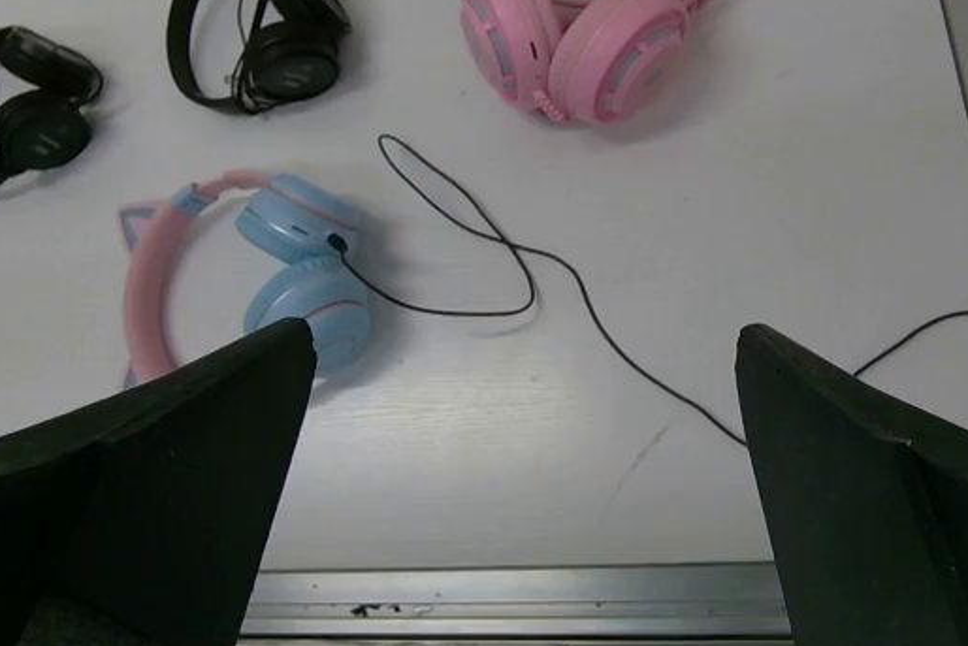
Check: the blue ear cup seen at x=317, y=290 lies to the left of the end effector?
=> Yes.
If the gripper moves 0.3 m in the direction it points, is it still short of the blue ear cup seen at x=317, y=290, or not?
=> No.
